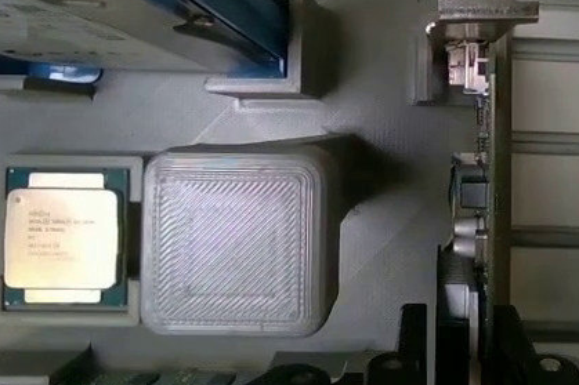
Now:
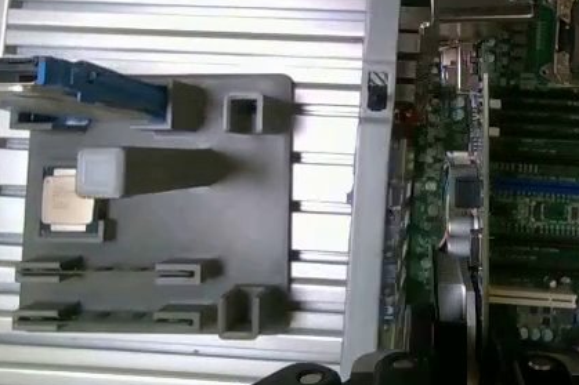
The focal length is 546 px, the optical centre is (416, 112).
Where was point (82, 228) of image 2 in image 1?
[93, 297]
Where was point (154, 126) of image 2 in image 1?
[252, 84]
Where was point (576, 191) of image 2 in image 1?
out of view
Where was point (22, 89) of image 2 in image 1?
out of view
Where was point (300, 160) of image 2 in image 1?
[526, 157]
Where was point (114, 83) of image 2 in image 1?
out of view
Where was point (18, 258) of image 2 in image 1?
out of view
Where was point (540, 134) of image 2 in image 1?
out of view
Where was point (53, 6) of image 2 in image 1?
out of view
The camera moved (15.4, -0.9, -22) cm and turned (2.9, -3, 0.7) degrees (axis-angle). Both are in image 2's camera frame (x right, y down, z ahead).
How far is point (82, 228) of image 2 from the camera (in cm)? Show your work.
Same point in image 1: (93, 297)
Lens distortion: small
Corrected for the turn = (93, 297) rotated by (-2.9, 3, -0.7) degrees = (127, 326)
Disparity in y = 326 - 228 = 98 px
Pixels from centre = 326 - 112 = 214 px
Depth = (focal length * move down - pixels from centre * move ahead) / disparity = (546 * (-0.9) - 214 * (-22)) / 98 = (-491.4 - (-4708)) / 98 = 4216.6 / 98 = 43.0 cm
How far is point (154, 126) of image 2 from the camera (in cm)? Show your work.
Same point in image 1: (252, 84)
Lens distortion: small
Corrected for the turn = (252, 84) rotated by (-2.9, 3, -0.7) degrees = (283, 114)
Disparity in x = 283 - 154 = 129 px
Pixels from centre = 283 - 416 = -133 px
Depth = (focal length * move right - pixels from centre * move ahead) / disparity = (546 * 15.4 - (-133) * (-22)) / 129 = (8408.4 - 2926) / 129 = 5482.4 / 129 = 42.5 cm
